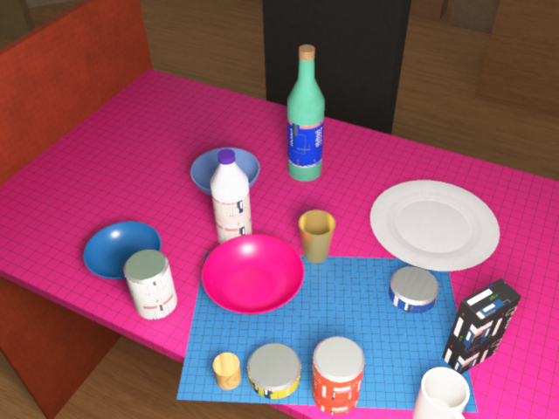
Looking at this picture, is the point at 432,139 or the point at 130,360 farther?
the point at 432,139

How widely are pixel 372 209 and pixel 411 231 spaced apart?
9.2 centimetres

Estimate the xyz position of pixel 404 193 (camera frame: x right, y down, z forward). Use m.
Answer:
(0.266, -0.034, 1.197)

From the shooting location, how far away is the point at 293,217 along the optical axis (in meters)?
1.166

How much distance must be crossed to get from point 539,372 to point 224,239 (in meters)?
0.592

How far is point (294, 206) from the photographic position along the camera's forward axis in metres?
1.190

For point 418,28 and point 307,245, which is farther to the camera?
point 418,28

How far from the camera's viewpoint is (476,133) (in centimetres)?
268.4

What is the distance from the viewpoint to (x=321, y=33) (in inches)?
87.75

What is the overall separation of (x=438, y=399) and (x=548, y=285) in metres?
0.332

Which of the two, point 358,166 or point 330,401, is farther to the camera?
point 358,166

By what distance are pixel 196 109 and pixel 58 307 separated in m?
0.676

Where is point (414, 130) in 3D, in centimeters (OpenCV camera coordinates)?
(65.0, -38.1, 271.2)

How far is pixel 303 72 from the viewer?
3.555 ft

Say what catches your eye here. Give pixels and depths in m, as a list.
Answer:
- box (479, 326): 0.807 m
- bottle (231, 198): 1.011 m

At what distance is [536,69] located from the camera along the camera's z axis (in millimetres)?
2665

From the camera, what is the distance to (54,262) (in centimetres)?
109.1

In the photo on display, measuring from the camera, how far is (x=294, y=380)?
869 mm
